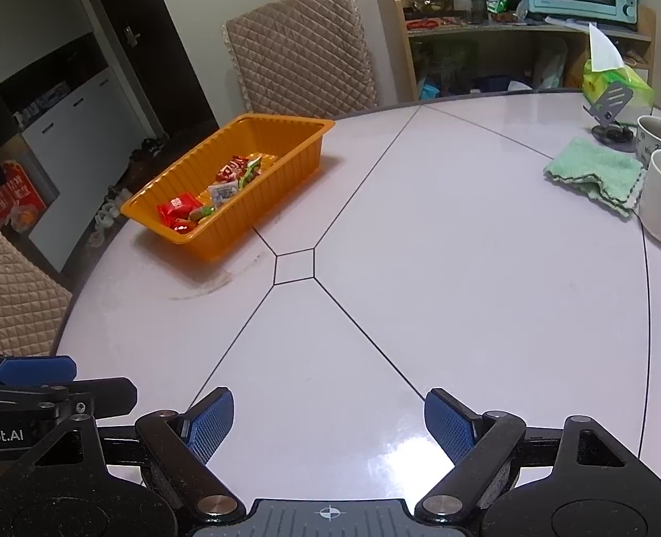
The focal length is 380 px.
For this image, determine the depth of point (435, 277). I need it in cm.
36.4

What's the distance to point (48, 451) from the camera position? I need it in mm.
60

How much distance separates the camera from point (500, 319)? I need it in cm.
31.3

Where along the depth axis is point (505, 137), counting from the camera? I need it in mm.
514

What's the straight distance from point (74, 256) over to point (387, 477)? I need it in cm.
242.1

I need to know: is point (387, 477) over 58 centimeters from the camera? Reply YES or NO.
NO.

